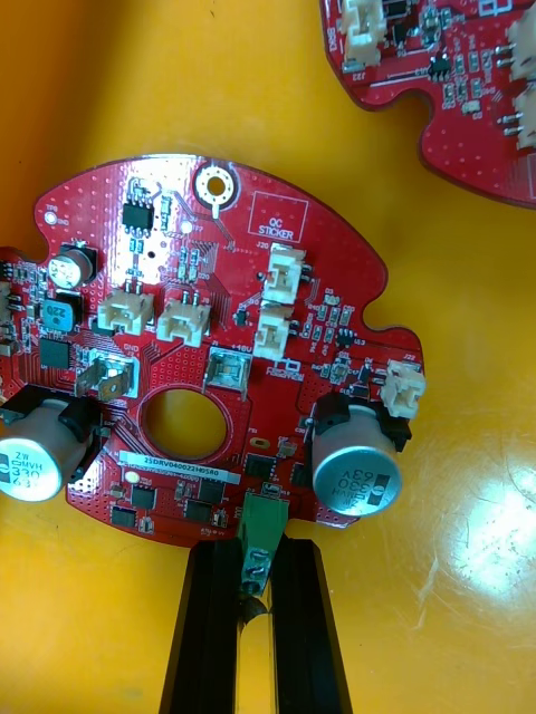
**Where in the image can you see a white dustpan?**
The camera can't see the white dustpan from here.

**Where in the image can you see any tall capacitors?**
<355, 474>

**Check whether the distance from the camera to the round red circuit board @ <223, 336> exceeds 8 inches. (Y/N)**
N

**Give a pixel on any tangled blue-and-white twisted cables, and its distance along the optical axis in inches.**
I can't see the tangled blue-and-white twisted cables here.

